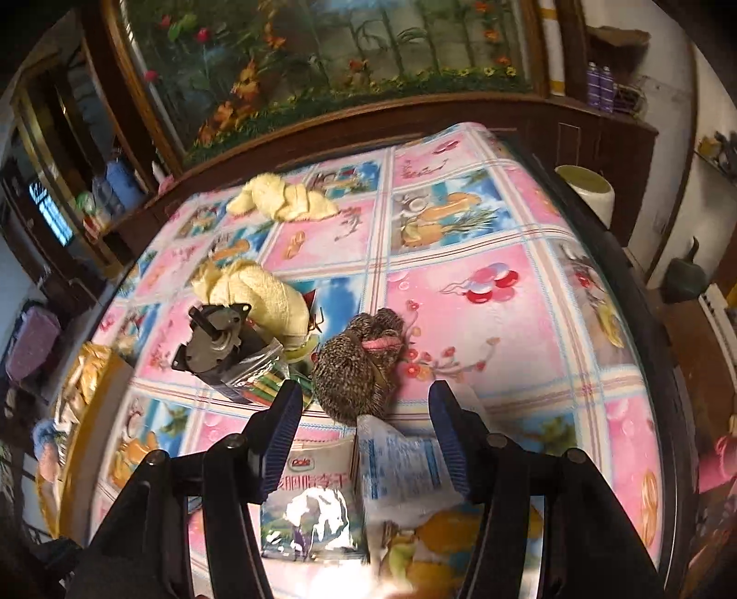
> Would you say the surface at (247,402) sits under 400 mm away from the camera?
yes
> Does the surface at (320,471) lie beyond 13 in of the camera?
no
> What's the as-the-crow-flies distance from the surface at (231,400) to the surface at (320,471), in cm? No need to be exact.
11 cm
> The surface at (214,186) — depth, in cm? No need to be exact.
122 cm
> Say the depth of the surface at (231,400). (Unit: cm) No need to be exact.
21 cm
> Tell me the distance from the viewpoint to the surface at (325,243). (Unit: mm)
320 mm
